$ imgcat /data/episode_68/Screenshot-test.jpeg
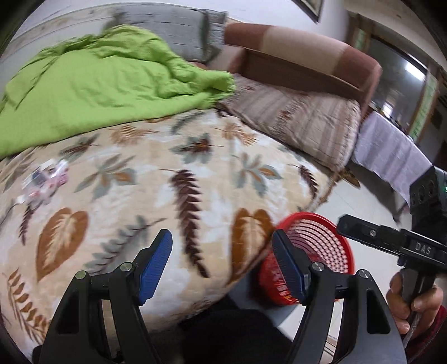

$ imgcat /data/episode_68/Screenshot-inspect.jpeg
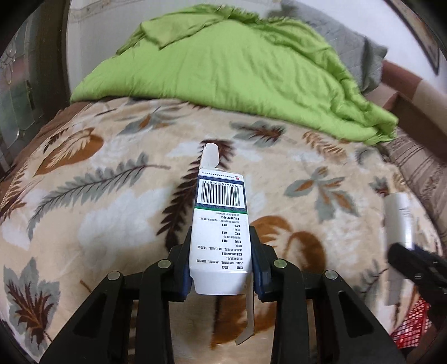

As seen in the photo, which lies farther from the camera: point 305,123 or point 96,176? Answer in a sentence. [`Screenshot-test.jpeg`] Between point 305,123 and point 96,176, the object deeper in the scene is point 305,123.
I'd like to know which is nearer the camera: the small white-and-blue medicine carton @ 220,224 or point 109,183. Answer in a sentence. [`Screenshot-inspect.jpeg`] Of the small white-and-blue medicine carton @ 220,224 and point 109,183, the camera is closer to the small white-and-blue medicine carton @ 220,224.
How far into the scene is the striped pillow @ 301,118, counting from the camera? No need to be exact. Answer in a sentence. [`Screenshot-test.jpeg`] From where the picture was taken, the striped pillow @ 301,118 is about 56 cm away.
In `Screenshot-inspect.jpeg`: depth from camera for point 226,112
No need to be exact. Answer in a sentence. As far as I can tell, point 226,112 is 43 cm from the camera.
